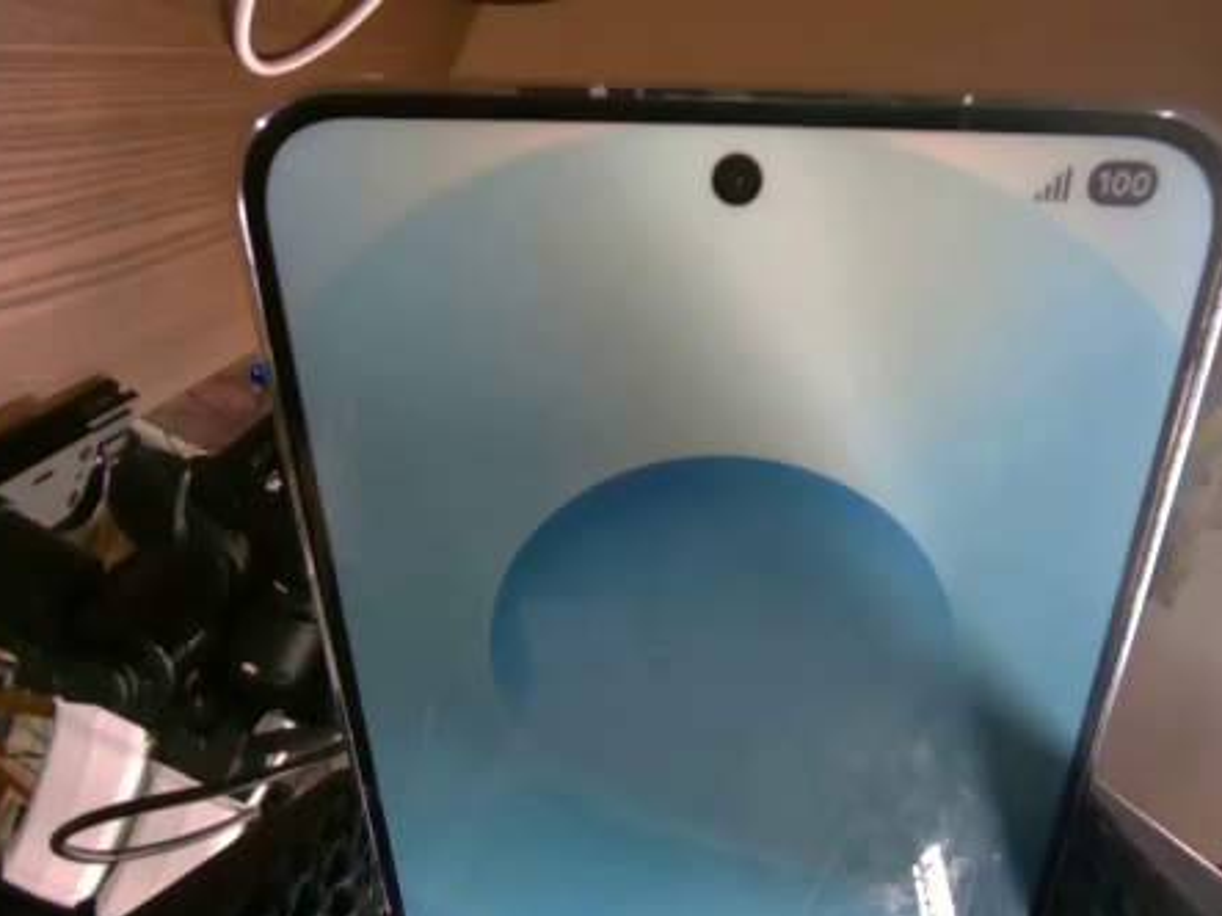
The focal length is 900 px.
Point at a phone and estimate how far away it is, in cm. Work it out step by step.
Position in the image: (743, 357)
Opposite edges: (307, 542), (1154, 542)
Size in the image = 1154 - 307 = 847 px
True size ≈ 6.9 cm
Distance from the camera = focal length × true size / size in the image = 900 × 6.9 / 847 = 7.3 cm
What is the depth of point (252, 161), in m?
0.062
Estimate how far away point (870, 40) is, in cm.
77.1
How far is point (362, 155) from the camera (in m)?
0.062
